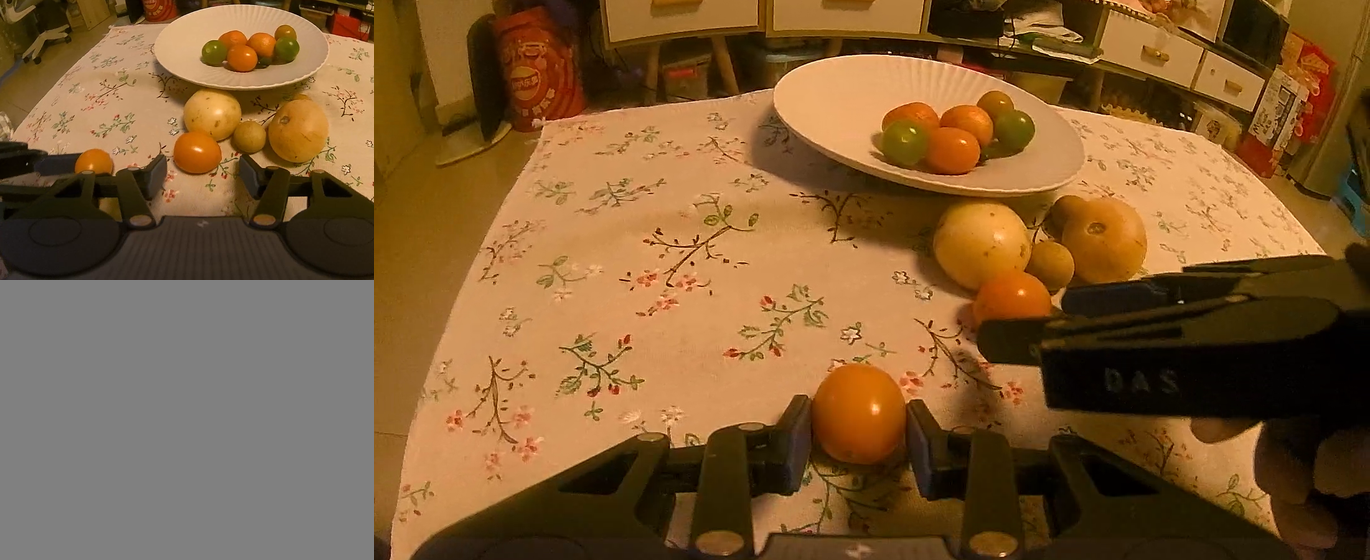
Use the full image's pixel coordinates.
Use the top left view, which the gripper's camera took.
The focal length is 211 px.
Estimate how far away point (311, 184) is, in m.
0.08
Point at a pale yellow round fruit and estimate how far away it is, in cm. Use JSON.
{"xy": [212, 114], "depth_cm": 16.9}
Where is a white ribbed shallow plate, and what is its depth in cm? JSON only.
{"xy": [181, 43], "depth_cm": 26.4}
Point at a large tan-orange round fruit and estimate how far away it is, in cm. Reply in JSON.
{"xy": [298, 130], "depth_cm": 13.9}
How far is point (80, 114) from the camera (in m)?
0.23
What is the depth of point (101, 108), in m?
0.24
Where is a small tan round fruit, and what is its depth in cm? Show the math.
Location: (249, 137)
Endpoints: (241, 152), (258, 122)
Apparent span = √((258 − 241)² + (152 − 122)²) = 34 px
True span ≈ 2.8 cm
Depth = focal length × true span ÷ apparent span = 211 × 2.8 ÷ 34 = 17.4 cm
